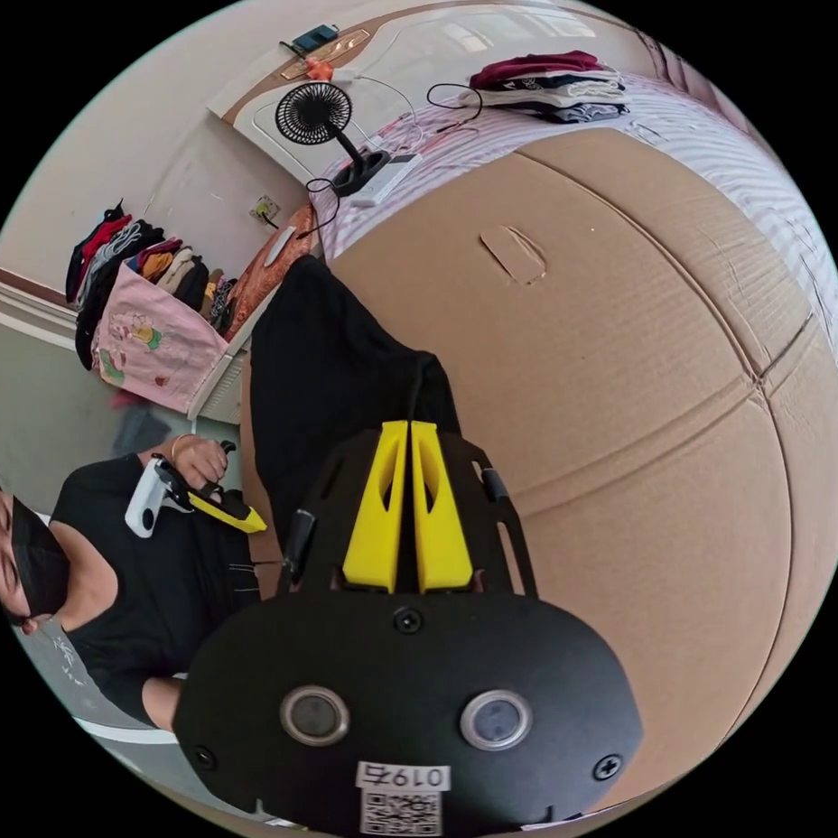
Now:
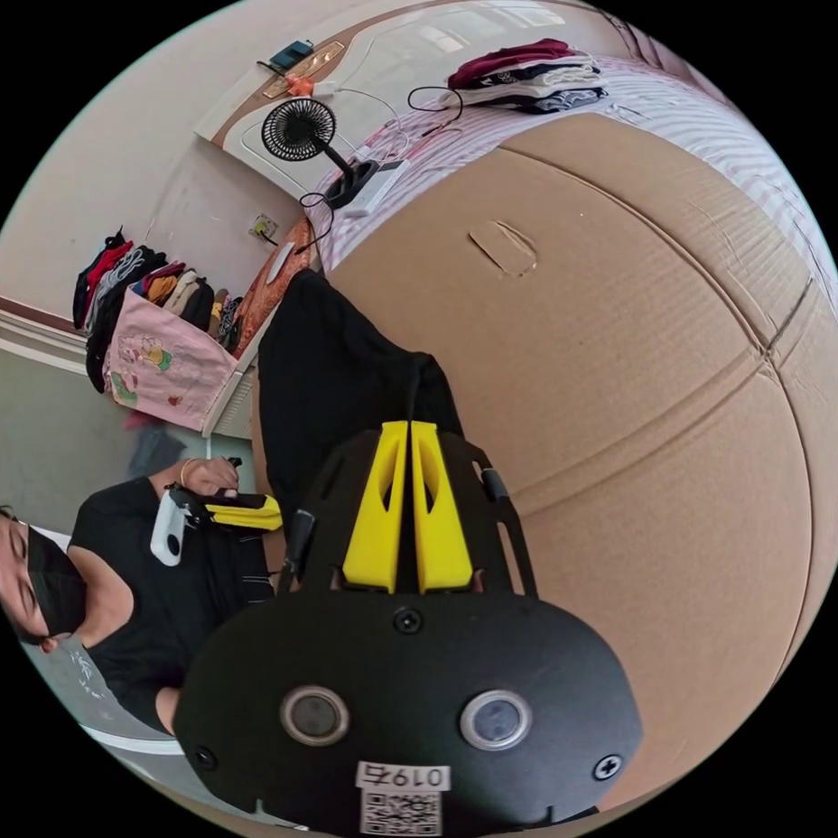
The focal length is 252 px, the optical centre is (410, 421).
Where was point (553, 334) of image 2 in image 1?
[556, 345]
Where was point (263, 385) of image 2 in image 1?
[255, 371]
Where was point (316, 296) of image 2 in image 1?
[317, 285]
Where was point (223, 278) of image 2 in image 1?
[219, 258]
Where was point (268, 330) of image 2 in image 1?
[264, 314]
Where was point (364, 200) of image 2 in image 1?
[372, 190]
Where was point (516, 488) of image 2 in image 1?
[513, 492]
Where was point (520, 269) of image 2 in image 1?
[529, 277]
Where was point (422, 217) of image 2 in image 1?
[431, 214]
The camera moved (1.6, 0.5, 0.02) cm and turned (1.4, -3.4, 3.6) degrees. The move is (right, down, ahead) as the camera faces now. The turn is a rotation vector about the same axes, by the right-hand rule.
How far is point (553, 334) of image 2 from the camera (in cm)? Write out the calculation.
In image 1: (556, 345)
Lens distortion: too large to triangulate
Depth by eye ≈ 22.7 cm
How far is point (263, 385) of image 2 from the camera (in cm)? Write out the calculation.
In image 1: (255, 371)
Lens distortion: too large to triangulate
Depth by eye ≈ 53.1 cm
